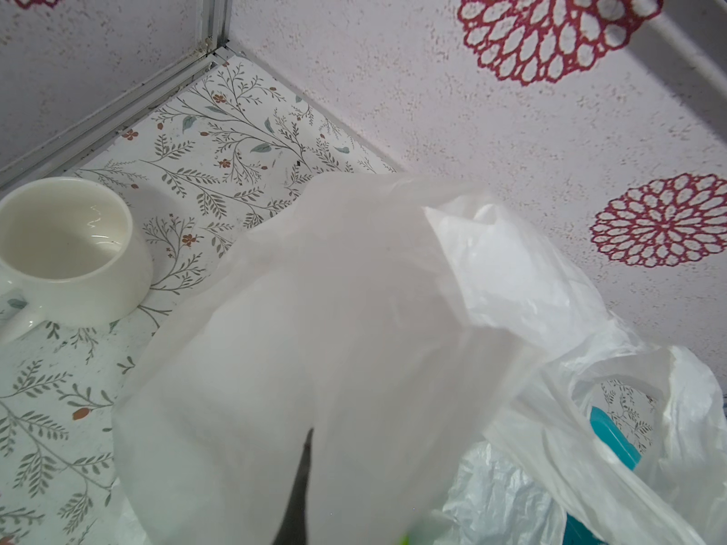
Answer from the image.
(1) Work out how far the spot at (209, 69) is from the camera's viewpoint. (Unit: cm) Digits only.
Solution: 44.5
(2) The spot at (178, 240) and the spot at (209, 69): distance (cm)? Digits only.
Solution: 29.2
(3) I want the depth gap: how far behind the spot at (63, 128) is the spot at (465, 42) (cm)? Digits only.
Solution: 8.9
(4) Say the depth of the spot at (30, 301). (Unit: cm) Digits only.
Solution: 20.2
